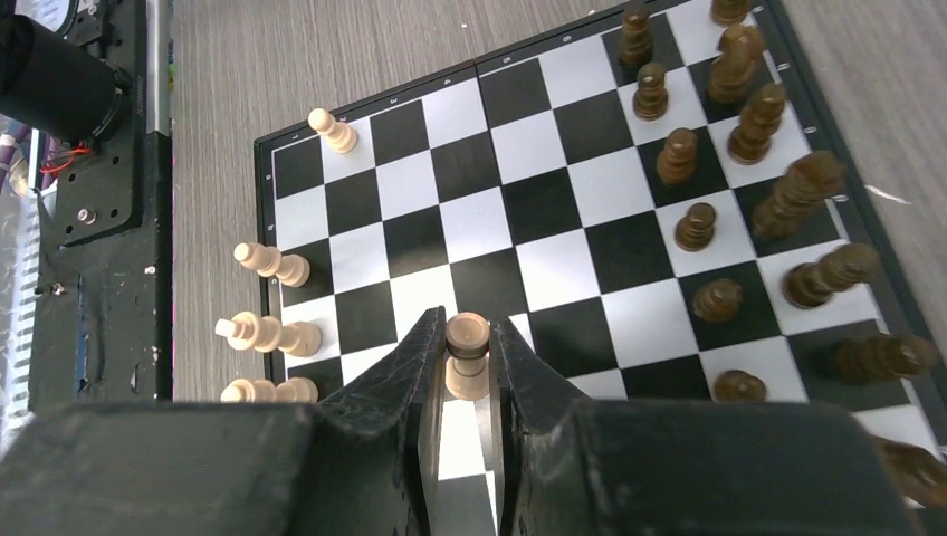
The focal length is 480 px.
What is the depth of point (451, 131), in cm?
24.9
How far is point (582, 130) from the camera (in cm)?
22.8
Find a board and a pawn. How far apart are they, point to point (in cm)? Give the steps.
Board: at (495, 209), depth: about 23.2 cm
Pawn: at (695, 226), depth: about 18.1 cm
Offset across the image: about 7.4 cm
Depth offset = 23.2 - 18.1 = 5.1 cm
Total distance = sqrt(offset across the image^2 + depth offset^2) = sqrt(7.4^2 + 5.1^2) = 9.0 cm
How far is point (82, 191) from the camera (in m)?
0.33
